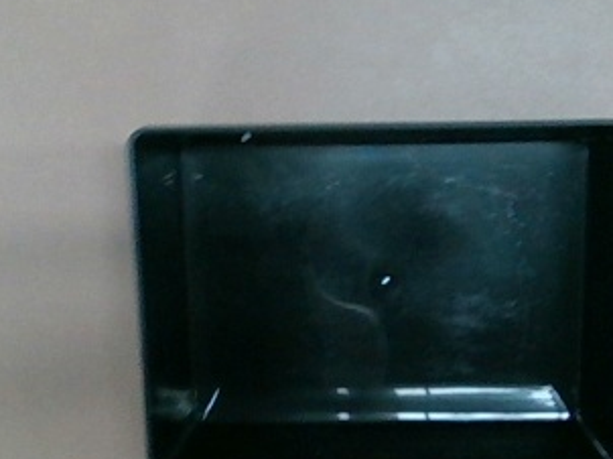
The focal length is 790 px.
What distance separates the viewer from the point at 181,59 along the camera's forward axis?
587 millimetres

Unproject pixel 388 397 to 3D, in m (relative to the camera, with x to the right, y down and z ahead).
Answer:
(0.064, 0.130, 0.604)

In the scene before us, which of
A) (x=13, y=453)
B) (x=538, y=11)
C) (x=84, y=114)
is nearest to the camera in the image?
(x=538, y=11)

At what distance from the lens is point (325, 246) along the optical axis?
594 millimetres

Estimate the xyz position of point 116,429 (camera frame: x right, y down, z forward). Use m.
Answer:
(-0.151, 0.160, 0.628)

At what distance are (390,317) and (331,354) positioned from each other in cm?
5.4

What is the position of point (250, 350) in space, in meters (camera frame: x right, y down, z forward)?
(-0.043, 0.094, 0.610)

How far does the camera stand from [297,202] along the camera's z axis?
592 mm

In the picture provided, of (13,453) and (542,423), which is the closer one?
(542,423)

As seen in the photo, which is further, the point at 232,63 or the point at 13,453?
the point at 13,453

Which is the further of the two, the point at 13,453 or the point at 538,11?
the point at 13,453

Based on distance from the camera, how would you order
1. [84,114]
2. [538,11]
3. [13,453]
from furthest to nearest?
[13,453]
[84,114]
[538,11]

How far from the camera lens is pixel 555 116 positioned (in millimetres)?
567

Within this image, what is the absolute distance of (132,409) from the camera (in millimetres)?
625

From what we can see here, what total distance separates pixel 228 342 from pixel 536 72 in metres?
0.307

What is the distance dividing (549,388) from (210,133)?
0.318 meters

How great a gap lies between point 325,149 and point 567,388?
10.22 inches

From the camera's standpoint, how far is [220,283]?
1.987 feet

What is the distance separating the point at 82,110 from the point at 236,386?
24.0cm

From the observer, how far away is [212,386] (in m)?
0.617

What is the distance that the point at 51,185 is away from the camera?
608 mm

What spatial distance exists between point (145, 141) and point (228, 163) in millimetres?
84

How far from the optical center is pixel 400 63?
1.880 feet
